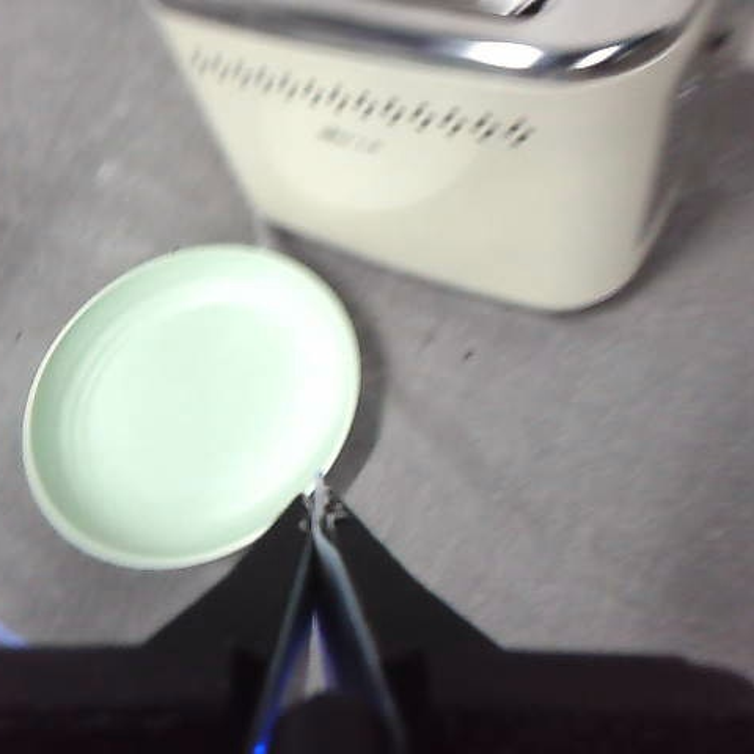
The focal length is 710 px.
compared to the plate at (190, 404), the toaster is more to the right in this shot.
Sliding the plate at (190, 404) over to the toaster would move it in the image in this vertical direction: up.
